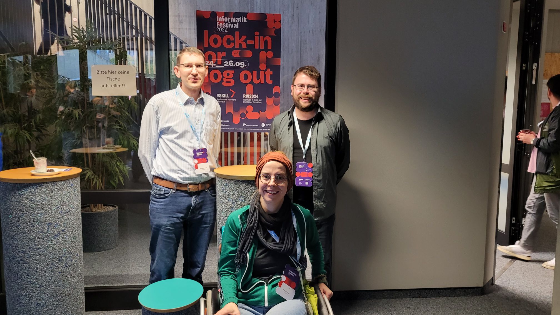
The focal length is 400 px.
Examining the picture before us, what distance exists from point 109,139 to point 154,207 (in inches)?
34.0

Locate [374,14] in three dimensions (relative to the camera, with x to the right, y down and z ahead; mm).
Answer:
(663, -1003, 2848)

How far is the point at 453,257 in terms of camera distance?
10.3 ft

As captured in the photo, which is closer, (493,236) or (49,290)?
(49,290)

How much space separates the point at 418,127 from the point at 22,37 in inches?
112

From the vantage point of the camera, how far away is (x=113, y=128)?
2920 millimetres

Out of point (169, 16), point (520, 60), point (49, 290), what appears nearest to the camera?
point (49, 290)

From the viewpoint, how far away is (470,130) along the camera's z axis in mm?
3037

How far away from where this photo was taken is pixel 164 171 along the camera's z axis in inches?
92.4

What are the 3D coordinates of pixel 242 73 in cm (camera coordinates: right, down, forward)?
(-27, -60, 289)

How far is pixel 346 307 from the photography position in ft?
9.61

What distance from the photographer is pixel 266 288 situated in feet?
5.74

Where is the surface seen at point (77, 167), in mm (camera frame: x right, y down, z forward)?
(-1455, 71, 2906)

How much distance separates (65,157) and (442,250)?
2.88 metres

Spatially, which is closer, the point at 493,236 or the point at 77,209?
the point at 77,209

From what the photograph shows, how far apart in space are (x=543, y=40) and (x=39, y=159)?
4.67 metres

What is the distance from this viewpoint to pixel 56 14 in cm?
273

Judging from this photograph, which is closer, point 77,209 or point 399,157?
point 77,209

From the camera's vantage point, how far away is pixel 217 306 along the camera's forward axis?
182 cm

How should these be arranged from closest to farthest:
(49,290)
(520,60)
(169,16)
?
(49,290)
(169,16)
(520,60)

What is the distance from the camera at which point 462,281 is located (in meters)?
3.15

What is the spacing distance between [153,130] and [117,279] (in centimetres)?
136

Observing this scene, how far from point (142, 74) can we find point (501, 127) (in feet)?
8.90
